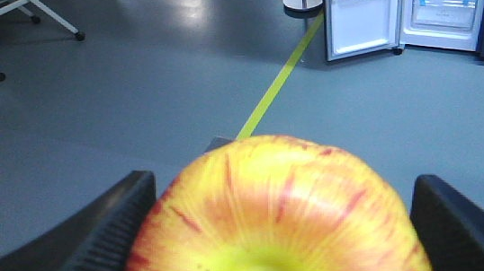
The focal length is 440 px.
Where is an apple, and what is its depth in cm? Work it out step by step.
Pixel: (279, 239)
Endpoints: (140, 229), (413, 229)
Apparent span = 413 − 140 = 273 px
Actual span ≈ 5.8 cm
Distance from the camera = focal length × actual span ÷ apparent span = 440 × 5.8 ÷ 273 = 9.3 cm
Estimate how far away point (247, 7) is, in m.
2.891
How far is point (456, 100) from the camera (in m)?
1.945
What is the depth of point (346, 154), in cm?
10.6
